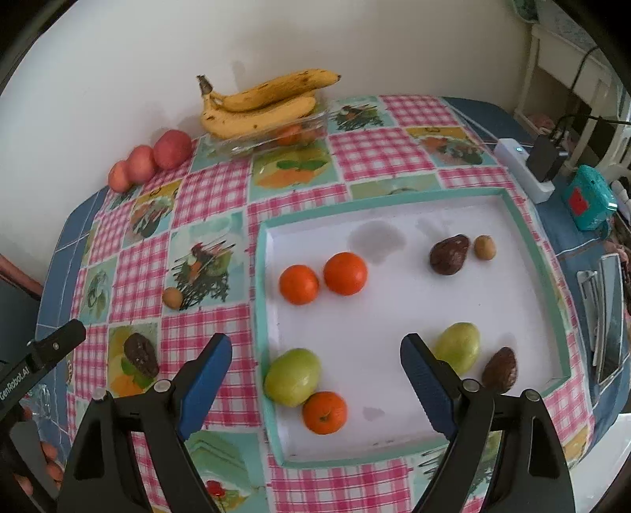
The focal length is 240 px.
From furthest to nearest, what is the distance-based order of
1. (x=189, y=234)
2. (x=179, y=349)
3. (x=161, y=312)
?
1. (x=189, y=234)
2. (x=161, y=312)
3. (x=179, y=349)

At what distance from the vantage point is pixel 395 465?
0.150 meters

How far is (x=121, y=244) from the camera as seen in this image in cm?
31.1

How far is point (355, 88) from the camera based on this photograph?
0.361m

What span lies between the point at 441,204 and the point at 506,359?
0.573 feet

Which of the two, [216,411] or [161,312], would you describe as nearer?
[216,411]

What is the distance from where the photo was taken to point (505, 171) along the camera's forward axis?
246mm

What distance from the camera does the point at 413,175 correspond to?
26.3 centimetres

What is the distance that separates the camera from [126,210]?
1.139ft

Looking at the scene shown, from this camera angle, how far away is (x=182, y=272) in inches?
10.54

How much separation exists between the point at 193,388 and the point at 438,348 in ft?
0.562

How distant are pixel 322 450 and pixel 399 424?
6.9 cm

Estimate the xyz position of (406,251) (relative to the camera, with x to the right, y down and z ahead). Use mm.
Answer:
(91, -20, 229)

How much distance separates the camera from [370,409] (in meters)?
0.175

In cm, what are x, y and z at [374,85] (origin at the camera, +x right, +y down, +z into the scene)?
(11.6, -35.9, 35.6)

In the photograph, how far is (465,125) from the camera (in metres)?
0.310

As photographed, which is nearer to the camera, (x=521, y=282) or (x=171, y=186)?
(x=521, y=282)

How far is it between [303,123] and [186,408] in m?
0.319

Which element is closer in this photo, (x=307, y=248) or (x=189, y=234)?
(x=307, y=248)

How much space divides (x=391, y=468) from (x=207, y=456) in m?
0.176

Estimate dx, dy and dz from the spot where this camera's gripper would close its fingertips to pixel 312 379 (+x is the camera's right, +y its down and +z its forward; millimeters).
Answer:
(-2, 45, 41)

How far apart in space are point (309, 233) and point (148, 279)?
227mm

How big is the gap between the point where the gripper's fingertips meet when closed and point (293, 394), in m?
0.064

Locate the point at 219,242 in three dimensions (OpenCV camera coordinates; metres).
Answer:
(-0.115, -0.035, 0.275)

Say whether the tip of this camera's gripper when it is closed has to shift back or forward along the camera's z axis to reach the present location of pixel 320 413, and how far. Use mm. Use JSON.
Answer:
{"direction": "forward", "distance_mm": 28}

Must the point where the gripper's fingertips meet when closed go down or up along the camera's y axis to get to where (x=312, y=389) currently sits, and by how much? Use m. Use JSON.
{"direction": "down", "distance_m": 0.053}

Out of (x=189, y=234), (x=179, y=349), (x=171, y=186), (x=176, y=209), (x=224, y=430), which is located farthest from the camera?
(x=171, y=186)
